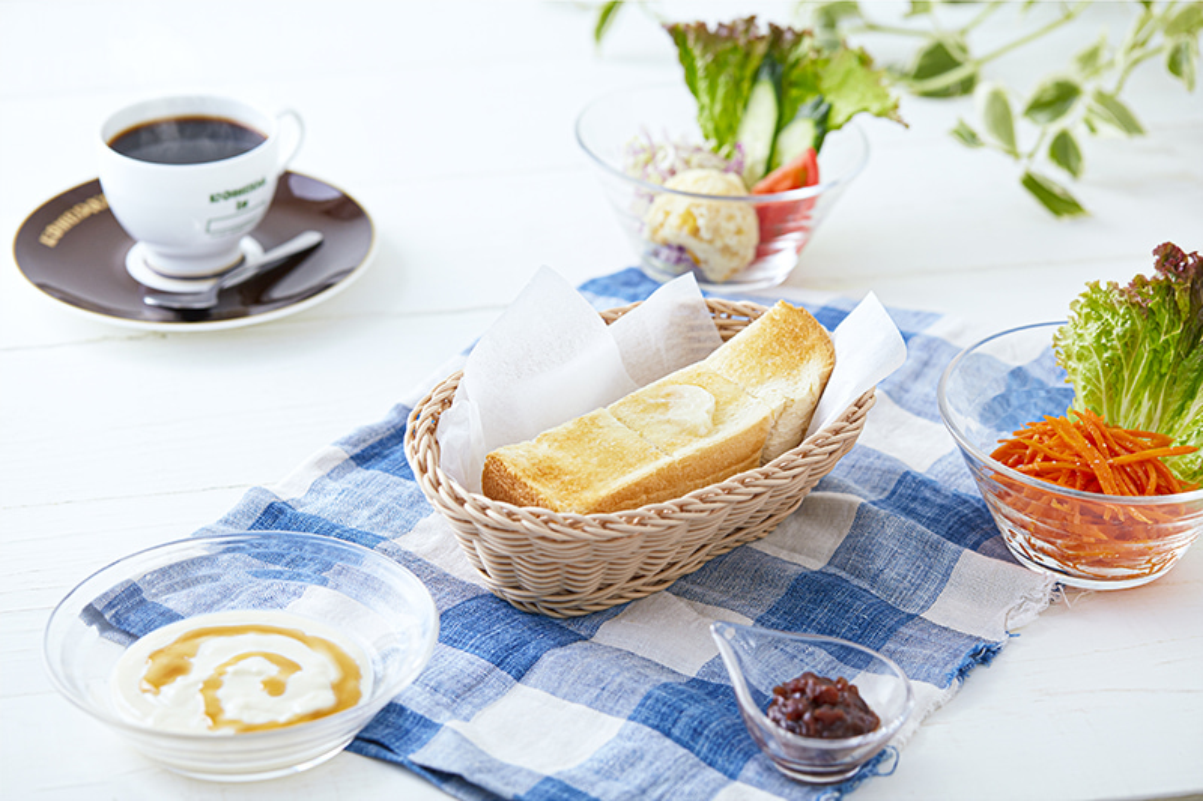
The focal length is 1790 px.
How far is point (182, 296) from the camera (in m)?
0.880
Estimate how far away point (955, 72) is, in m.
1.140
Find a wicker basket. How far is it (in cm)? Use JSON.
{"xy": [617, 538], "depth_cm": 66.9}
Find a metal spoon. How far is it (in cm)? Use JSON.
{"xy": [233, 275], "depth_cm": 89.3}
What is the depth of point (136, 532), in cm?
75.9
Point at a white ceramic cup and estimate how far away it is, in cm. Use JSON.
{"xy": [199, 191], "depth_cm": 85.4}
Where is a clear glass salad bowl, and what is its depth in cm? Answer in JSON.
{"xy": [242, 586], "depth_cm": 69.9}
